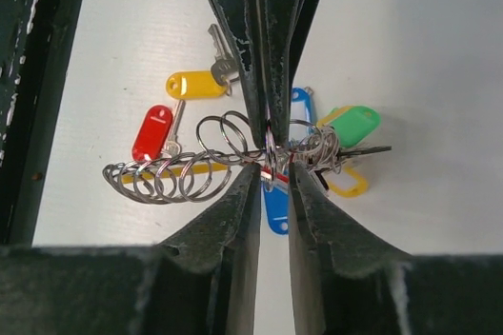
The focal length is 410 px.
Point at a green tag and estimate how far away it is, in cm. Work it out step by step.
Location: (356, 122)
Opposite edges: (347, 110), (364, 137)
Span in pixels = √((364 - 347)² + (137 - 110)²) = 32 px
Physical span ≈ 2.3 cm
Distance = focal length × physical span / span in pixels = 410 × 2.3 / 32 = 29.5 cm
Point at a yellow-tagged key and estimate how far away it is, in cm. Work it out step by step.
Location: (191, 86)
Opposite edges: (166, 86), (218, 84)
Span in pixels = √((218 - 166)² + (86 - 84)²) = 52 px
Physical span ≈ 4.3 cm
Distance = focal length × physical span / span in pixels = 410 × 4.3 / 52 = 33.9 cm
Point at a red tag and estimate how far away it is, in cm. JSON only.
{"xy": [154, 128], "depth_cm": 32.0}
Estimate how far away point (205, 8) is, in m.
0.335
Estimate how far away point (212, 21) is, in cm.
33.2
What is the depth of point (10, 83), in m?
0.342
